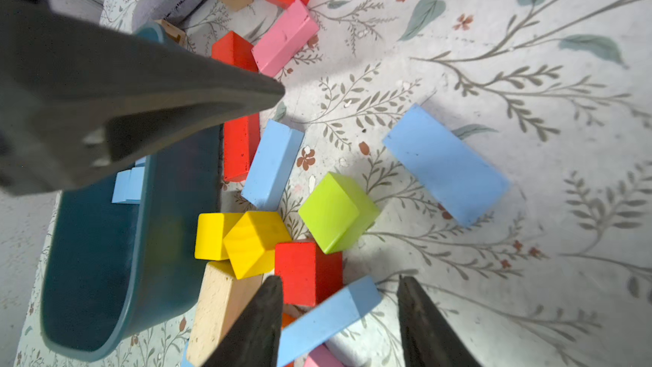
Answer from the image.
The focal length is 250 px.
**Question:** Relative to the blue building blocks at (445, 164), is the camera's pointing error a leftward one?
**Answer:** Yes

**Question:** To move the blue building blocks at (445, 164) closer to the middle of the picture, which way would it have to go, right or left?
**Answer:** Left

